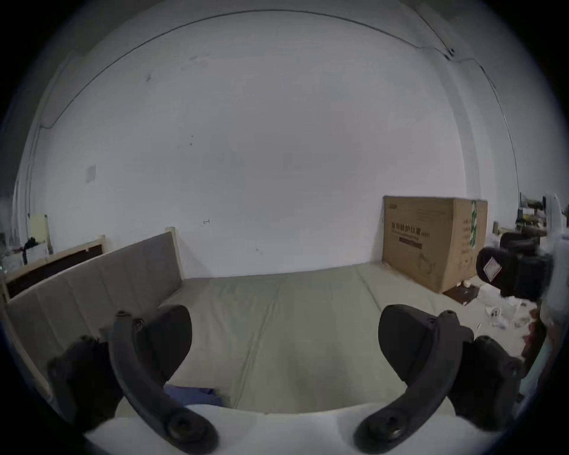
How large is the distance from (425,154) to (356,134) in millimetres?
740

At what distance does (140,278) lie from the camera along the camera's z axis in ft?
1.998

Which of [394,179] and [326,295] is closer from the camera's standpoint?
[326,295]

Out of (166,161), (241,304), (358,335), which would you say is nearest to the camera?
(358,335)

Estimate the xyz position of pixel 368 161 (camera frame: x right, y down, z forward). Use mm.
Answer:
(592, -474, 1045)

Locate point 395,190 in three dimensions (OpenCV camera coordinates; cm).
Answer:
(84.9, -28.7, 109.2)

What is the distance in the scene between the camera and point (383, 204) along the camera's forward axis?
109.9 centimetres

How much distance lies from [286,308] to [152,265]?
29.69 inches

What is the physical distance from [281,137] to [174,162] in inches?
29.89

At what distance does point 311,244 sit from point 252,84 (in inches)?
48.15

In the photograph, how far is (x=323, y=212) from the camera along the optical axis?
107.6cm

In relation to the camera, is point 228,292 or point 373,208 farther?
point 373,208

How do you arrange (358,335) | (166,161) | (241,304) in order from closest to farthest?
1. (358,335)
2. (241,304)
3. (166,161)

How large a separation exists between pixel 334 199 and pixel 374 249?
49.6 centimetres

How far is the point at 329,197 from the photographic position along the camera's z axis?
41.91 inches

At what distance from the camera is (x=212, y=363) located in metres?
0.387

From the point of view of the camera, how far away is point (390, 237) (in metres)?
1.051

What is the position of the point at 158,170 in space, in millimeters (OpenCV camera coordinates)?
(-909, -417, 946)

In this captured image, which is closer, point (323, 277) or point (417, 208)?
point (417, 208)

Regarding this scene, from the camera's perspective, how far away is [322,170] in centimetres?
103.5

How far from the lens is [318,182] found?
1.046 metres

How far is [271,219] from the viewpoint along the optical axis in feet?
3.473

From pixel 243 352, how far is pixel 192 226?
33.64 inches
